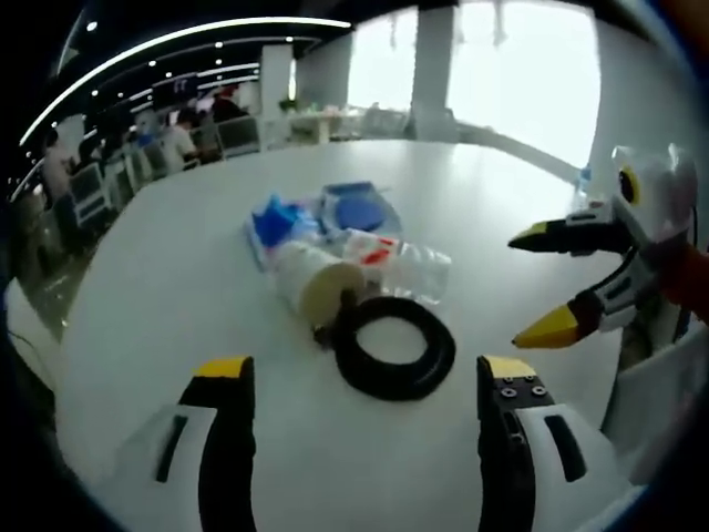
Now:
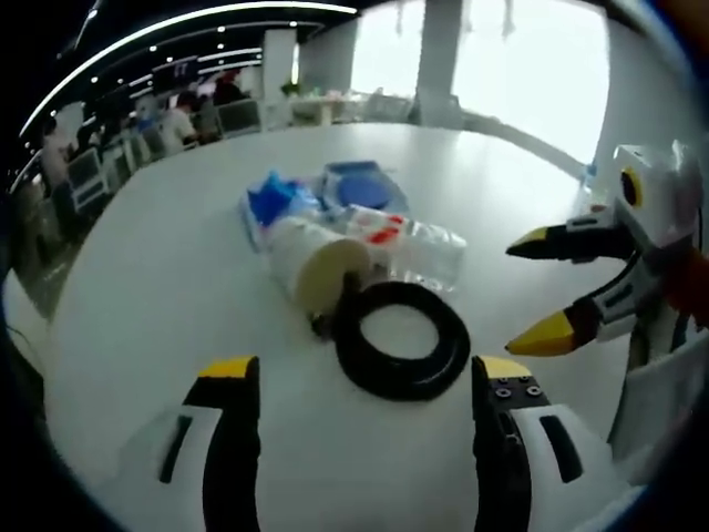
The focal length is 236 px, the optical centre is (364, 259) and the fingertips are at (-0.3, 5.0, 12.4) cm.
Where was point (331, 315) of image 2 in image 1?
[331, 327]
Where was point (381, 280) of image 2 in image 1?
[375, 296]
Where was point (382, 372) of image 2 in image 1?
[377, 377]
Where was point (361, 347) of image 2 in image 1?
[357, 354]
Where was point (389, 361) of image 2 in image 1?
[382, 367]
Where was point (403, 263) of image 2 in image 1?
[394, 280]
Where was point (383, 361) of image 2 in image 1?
[377, 367]
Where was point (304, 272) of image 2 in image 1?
[306, 291]
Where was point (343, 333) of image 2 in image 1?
[341, 343]
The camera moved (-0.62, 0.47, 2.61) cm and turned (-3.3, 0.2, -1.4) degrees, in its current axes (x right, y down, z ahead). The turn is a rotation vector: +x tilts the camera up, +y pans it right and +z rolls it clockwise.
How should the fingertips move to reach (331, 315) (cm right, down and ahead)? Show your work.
Same point in image 1: (331, 327)
Lens distortion: small
Without the rotation = (331, 327) rotated by (3.3, -0.2, 1.4) degrees = (329, 312)
Parallax in y = 312 - 315 = -3 px, too small to triangulate
Depth: about 18.2 cm
Right of the camera = (x - centre x) * depth / focal length = (331 - 364) * 18.2 / 236 = -2.5 cm
Down from the camera = (y - centre y) * depth / focal length = (315 - 259) * 18.2 / 236 = 4.3 cm
Offset = (right, down, depth) - fingertips = (-2.5, 4.3, 18.2) - (-0.3, 5.0, 12.4) = (-2.2, -0.7, 5.8) cm
Would closing now pinch that exact spot? no
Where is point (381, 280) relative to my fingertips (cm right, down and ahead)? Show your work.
Same point in image 1: (375, 296)
Lens distortion: small
Without the rotation = (375, 296) rotated by (3.3, -0.2, 1.4) degrees = (373, 282)
Parallax in x = 373 - 381 = -8 px, too small to triangulate
Depth: about 21.9 cm
Right of the camera = (x - centre x) * depth / focal length = (381 - 364) * 21.9 / 236 = 1.6 cm
Down from the camera = (y - centre y) * depth / focal length = (280 - 259) * 21.9 / 236 = 1.9 cm
Offset = (right, down, depth) - fingertips = (1.6, 1.9, 21.9) - (-0.3, 5.0, 12.4) = (1.9, -3.1, 9.5) cm
Would closing now pinch that exact spot? no
